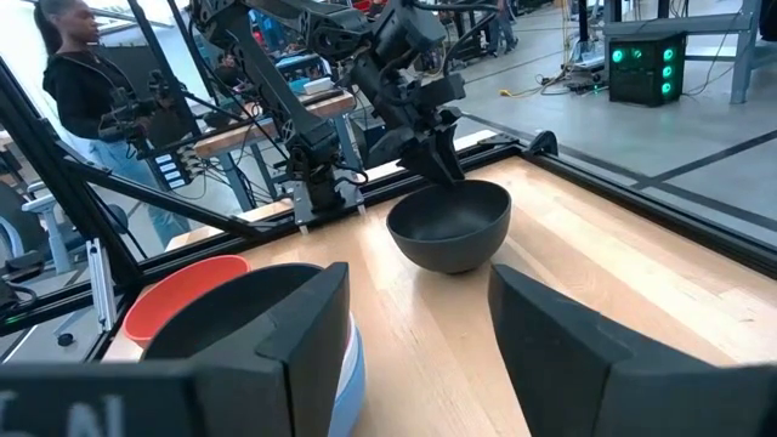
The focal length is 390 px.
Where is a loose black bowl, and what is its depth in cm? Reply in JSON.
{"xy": [448, 225], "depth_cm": 53.7}
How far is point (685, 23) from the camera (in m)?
2.95
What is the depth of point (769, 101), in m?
2.67
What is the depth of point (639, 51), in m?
3.16
